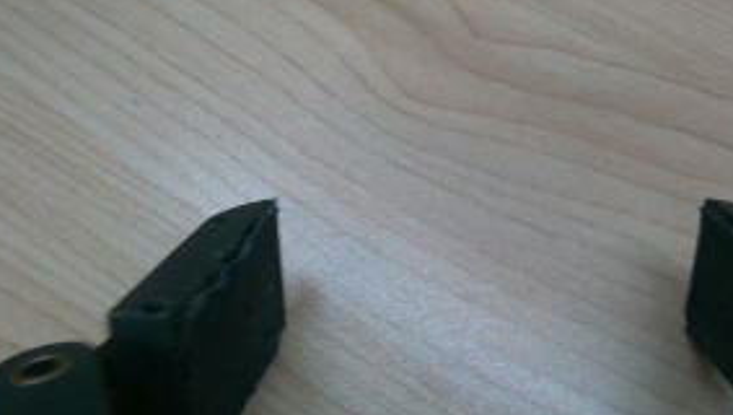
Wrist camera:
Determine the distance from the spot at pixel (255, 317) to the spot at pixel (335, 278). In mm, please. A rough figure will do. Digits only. 31
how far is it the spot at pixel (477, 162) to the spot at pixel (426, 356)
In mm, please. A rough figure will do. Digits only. 42
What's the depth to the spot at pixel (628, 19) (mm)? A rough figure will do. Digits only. 132
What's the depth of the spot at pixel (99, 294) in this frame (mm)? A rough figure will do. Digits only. 113
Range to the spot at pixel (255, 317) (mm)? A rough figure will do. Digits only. 78
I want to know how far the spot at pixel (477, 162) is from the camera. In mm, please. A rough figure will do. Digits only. 117
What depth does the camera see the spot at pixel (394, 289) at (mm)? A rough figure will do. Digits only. 106
